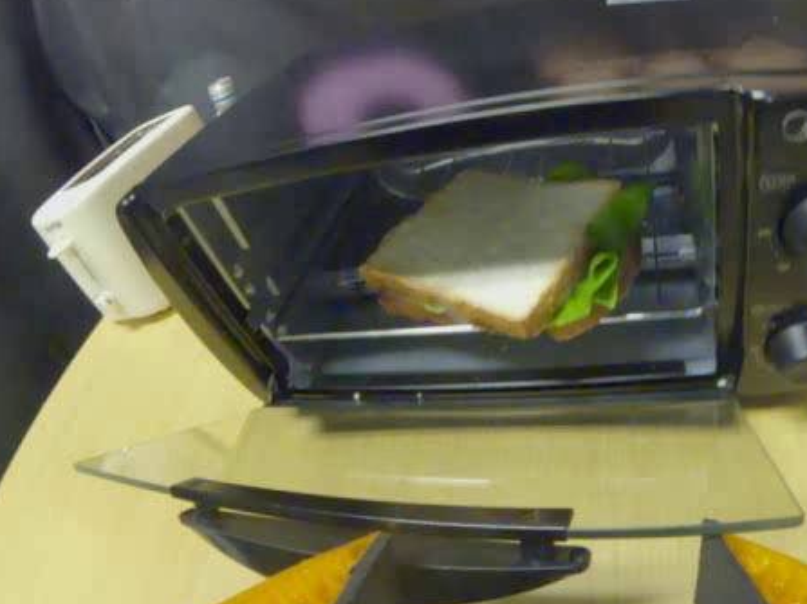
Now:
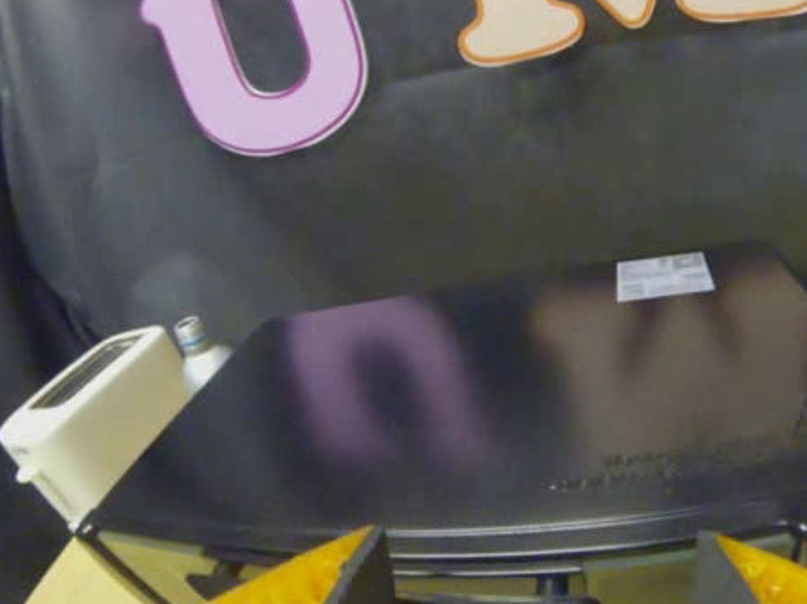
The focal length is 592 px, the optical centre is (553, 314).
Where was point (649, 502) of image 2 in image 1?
[616, 78]
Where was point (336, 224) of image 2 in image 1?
[356, 15]
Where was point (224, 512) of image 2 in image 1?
[266, 141]
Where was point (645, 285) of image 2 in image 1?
out of view
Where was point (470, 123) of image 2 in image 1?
out of view
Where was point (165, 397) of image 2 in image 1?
hidden
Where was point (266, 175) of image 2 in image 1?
out of view
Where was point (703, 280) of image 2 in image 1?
out of view
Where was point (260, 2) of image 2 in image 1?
out of view
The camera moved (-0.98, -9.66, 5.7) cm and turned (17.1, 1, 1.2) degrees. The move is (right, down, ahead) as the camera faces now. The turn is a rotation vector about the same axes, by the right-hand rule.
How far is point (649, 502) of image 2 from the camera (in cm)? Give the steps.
Same point in image 1: (616, 78)
Lens distortion: too large to triangulate
Depth ~ 15.8 cm
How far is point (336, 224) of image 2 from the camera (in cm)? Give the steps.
Same point in image 1: (356, 15)
Lens distortion: too large to triangulate
Depth ~ 62.5 cm
